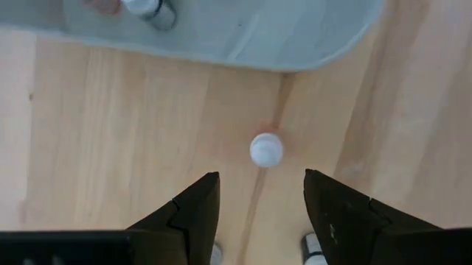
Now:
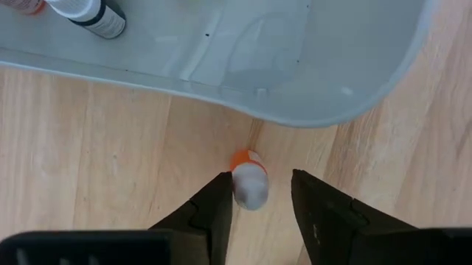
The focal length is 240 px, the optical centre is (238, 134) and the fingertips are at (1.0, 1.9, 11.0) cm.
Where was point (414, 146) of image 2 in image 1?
[434, 120]
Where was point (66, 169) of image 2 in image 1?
[128, 137]
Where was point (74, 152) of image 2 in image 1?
[134, 122]
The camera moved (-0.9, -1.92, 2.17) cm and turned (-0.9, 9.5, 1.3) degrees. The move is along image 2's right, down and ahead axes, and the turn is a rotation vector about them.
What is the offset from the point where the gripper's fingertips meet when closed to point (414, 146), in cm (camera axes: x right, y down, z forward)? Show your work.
Match in image 1: (434, 120)
Lens distortion: small
Corrected for the turn = (434, 120) rotated by (0.9, -9.5, -1.3) degrees = (375, 114)
Shift in x = 375 - 414 = -39 px
Pixels from centre = 375 - 238 = 137 px
Depth = (focal length × move right - pixels from centre × move ahead) / shift = (240 × (-0.9) - 137 × 2.17) / (-39) = (-216 - 297.29) / (-39) = -513.29 / (-39) = 13.2 cm
Right of the camera = (x - centre x) × depth / focal length = (414 - 238) × 13.2 / 240 = 9.7 cm
Down from the camera = (y - centre y) × depth / focal length = (146 - 134) × 13.2 / 240 = 0.7 cm
From the fingertips = (right, down, depth) - fingertips = (9.7, 0.7, 13.2) - (1.0, 1.9, 11.0) = (8.7, -1.2, 2.2) cm
Between the fingers? no
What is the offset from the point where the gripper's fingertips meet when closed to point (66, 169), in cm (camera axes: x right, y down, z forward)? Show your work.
Match in image 1: (128, 137)
Lens distortion: small
Corrected for the turn = (128, 137) rotated by (0.9, -9.5, -1.3) degrees = (75, 137)
Shift in y = 137 - 169 = -32 px
Pixels from centre = 137 - 134 = 3 px
Depth = (focal length × move down - pixels from centre × move ahead) / shift = (240 × (-1.92) - 3 × 2.17) / (-32) = (-460.8 - 6.51) / (-32) = -467.31 / (-32) = 14.6 cm
Right of the camera ≈ -10.6 cm
Down from the camera ≈ 2.2 cm
From the fingertips = (right, down, depth) - fingertips = (-10.6, 2.2, 14.6) - (1.0, 1.9, 11.0) = (-11.6, 0.3, 3.6) cm
Between the fingers? no
